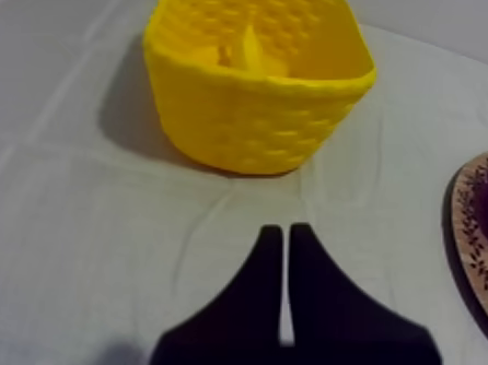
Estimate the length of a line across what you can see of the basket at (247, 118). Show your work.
Real size ~ 18.0 cm
Edge pixels: (144, 43), (360, 97)
Size in the image = sqrt((360 - 144)**2 + (97 - 43)**2) = 223 px
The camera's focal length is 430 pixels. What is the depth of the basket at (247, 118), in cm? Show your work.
Distance from the camera = focal length * real size / size in the image = 430 * 18.0 / 223 = 34.7 cm
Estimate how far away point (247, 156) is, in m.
0.367
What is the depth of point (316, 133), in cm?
36.2
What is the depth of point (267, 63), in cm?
52.9
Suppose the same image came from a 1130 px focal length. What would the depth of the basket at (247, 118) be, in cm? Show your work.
Distance from the camera = focal length * real size / size in the image = 1130 * 18.0 / 223 = 91.2 cm
